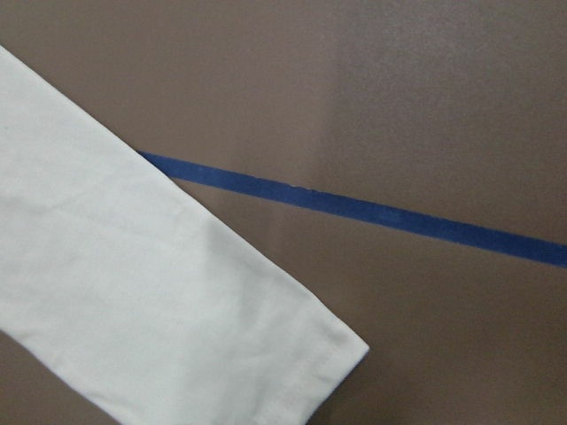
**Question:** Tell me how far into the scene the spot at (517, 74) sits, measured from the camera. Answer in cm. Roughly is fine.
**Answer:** around 19 centimeters

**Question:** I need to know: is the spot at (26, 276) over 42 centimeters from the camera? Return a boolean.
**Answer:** false

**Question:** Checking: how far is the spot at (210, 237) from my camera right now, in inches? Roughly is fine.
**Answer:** around 9 inches

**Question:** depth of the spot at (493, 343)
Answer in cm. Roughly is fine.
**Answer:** around 19 centimeters

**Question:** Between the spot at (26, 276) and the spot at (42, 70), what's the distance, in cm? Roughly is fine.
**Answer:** around 12 centimeters

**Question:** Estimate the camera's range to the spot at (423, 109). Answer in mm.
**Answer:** around 199 millimeters

